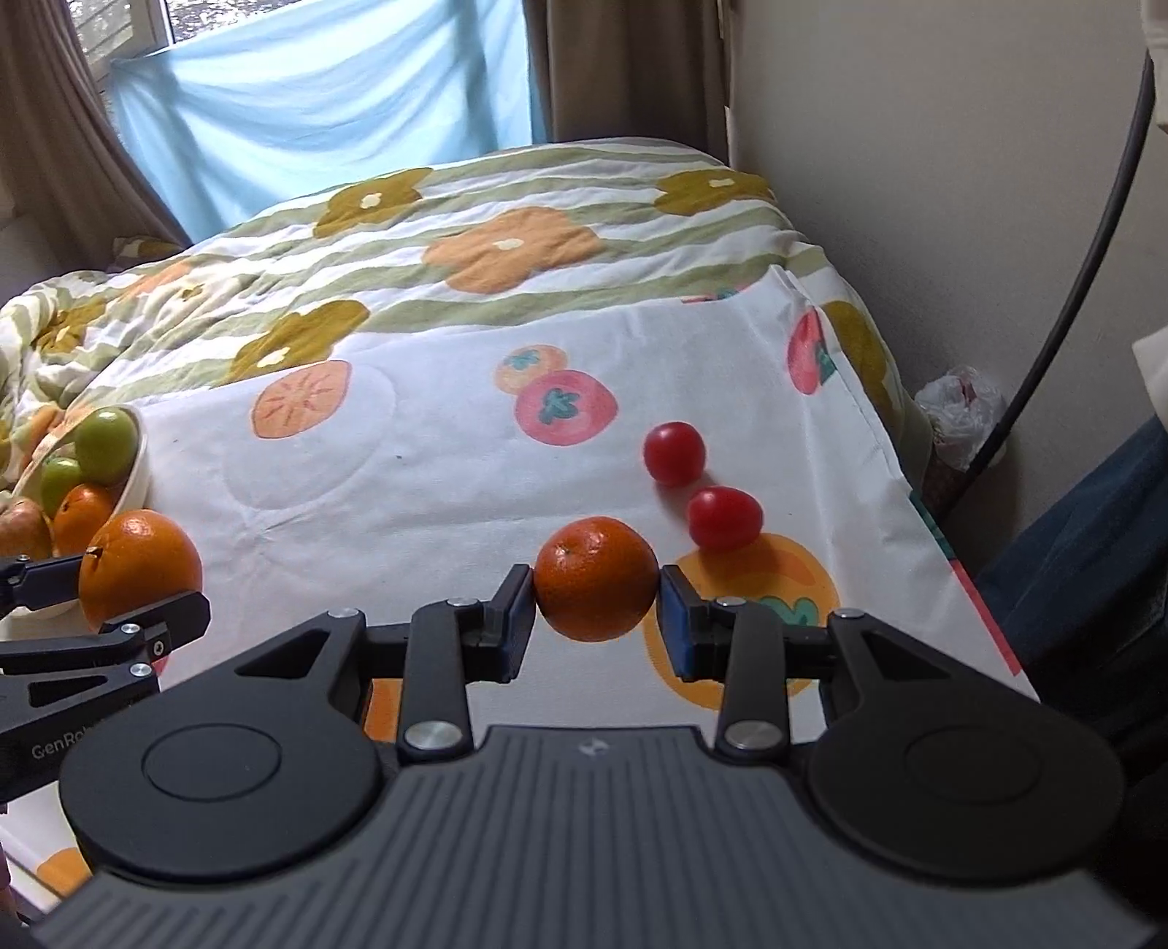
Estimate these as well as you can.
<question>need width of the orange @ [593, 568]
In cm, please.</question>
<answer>3.0</answer>
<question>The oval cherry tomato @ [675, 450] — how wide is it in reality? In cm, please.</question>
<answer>3.0</answer>
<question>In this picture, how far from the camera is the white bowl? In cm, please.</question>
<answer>26.1</answer>
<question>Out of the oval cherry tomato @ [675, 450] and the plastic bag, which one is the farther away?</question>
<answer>plastic bag</answer>
